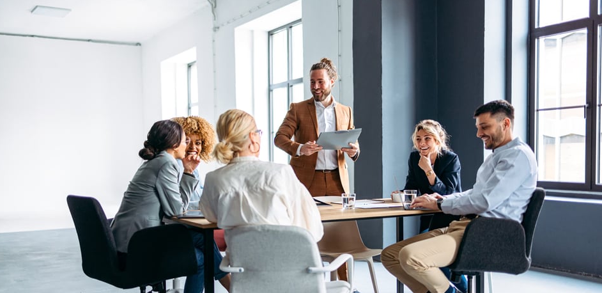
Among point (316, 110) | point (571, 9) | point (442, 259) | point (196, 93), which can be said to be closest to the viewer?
point (442, 259)

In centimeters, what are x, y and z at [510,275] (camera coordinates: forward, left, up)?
(423, -162, -100)

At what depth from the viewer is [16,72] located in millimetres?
10787

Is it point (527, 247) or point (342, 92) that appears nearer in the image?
point (527, 247)

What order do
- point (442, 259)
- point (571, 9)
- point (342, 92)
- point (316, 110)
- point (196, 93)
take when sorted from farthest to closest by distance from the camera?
point (196, 93), point (342, 92), point (571, 9), point (316, 110), point (442, 259)

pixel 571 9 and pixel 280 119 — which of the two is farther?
pixel 280 119

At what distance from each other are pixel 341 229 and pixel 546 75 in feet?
8.39

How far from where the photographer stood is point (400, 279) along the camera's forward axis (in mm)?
2734

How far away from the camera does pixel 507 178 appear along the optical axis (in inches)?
96.2

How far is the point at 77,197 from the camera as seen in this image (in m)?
2.50

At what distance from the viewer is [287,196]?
2.02 metres

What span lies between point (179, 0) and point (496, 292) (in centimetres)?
662

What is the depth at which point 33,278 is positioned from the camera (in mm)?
4609

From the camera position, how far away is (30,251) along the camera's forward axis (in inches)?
235

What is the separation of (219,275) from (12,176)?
9.73 metres

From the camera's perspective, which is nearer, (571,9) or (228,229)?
(228,229)

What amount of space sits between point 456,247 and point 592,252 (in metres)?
2.14

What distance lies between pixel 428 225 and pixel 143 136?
978cm

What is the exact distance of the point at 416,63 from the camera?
4.98 m

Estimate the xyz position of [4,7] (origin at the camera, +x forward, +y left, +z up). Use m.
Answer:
(8.87, 4.83, 2.25)

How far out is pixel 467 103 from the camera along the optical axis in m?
4.78

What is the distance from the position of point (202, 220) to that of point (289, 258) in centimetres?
65

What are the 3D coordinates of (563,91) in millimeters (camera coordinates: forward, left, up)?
(4540, -2190, 460)
